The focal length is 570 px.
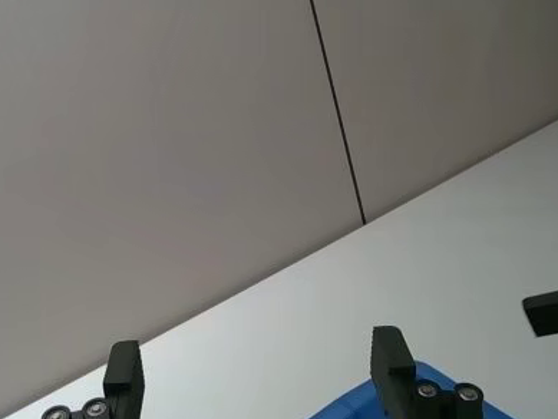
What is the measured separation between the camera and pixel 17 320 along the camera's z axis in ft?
1.547

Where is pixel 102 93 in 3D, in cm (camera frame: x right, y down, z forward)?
(-15.4, -10.1, 47.7)

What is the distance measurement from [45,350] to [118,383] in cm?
37.7

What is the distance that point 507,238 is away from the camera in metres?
0.568

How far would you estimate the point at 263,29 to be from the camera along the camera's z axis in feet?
1.792

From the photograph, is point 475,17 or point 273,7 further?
point 475,17

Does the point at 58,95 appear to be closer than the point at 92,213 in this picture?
Yes

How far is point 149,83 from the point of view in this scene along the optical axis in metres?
0.498

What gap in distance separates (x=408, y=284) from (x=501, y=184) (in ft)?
0.691

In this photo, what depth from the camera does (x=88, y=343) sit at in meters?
0.510

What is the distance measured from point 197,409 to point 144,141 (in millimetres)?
232

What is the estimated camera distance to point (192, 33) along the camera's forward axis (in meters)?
0.510

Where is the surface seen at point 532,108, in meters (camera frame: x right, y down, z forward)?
(0.330, -0.133, 0.759)

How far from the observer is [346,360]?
0.460 meters

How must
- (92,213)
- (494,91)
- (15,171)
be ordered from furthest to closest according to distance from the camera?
(494,91) → (92,213) → (15,171)

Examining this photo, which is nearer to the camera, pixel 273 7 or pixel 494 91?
pixel 273 7

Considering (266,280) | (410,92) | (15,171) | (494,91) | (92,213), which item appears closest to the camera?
(15,171)

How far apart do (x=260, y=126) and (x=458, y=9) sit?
0.946 ft

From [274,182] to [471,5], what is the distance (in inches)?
12.78

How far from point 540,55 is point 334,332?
48.6cm

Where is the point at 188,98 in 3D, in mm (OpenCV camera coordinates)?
(-85, -104, 520)

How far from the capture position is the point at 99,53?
469 mm

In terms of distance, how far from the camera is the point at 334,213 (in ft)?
2.090
